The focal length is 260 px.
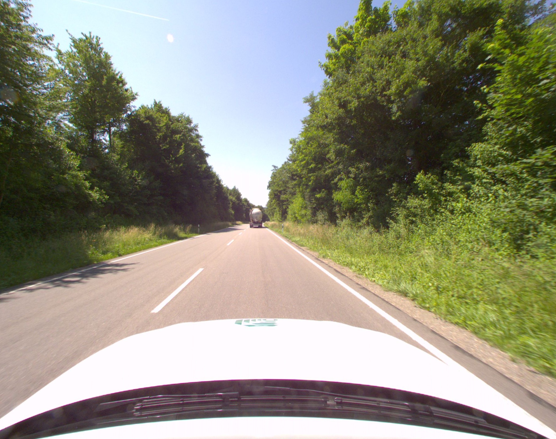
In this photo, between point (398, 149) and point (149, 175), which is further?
point (149, 175)

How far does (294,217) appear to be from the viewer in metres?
42.6

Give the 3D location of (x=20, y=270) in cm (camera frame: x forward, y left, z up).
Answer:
(743, 798, -157)

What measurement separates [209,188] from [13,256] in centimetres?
3520

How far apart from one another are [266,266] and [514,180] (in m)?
7.56

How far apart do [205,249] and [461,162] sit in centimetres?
1146

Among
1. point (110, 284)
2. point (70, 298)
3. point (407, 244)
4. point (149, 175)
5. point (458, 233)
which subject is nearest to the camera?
point (70, 298)

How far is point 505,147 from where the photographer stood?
9.60 m

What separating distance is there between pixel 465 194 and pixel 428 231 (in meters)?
1.75

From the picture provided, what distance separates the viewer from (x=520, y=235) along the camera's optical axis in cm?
675

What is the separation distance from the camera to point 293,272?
25.3 ft

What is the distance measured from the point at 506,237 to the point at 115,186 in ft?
84.3

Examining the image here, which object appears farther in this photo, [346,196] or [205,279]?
[346,196]

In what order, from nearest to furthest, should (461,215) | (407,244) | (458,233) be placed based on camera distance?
(458,233)
(461,215)
(407,244)

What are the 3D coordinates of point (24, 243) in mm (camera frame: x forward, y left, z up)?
(10586, 11190, -1022)

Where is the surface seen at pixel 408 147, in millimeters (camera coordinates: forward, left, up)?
(13772, -6342, 3491)

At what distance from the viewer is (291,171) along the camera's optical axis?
31.2 meters

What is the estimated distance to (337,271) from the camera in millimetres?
7811

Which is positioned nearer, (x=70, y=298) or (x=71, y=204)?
(x=70, y=298)

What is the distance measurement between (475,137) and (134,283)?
13447mm

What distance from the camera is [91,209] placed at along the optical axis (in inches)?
697

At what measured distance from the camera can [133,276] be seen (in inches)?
280

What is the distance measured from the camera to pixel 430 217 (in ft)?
37.4
